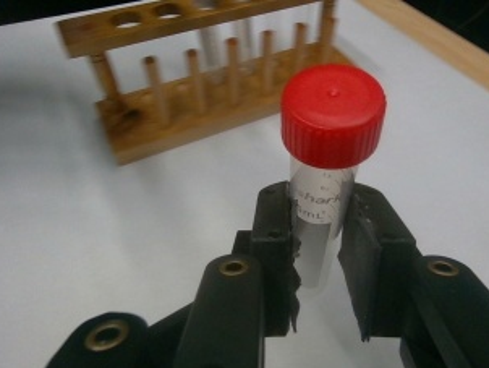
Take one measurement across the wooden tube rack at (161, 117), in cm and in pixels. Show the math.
True size ≈ 19.2 cm
Opposite edges: (103, 89), (332, 18)
Size in the image = √((332 - 103)² + (89 - 18)²) = 240 px
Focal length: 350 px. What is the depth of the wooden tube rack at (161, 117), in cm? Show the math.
Distance = focal length · true size / size in the image = 350 · 19.2 / 240 = 28.0 cm
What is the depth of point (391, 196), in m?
0.27
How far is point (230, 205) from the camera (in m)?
0.26
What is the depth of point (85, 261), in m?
0.23
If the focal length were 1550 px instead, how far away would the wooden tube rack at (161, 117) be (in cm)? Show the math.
Distance = focal length · true size / size in the image = 1550 · 19.2 / 240 = 124.0 cm
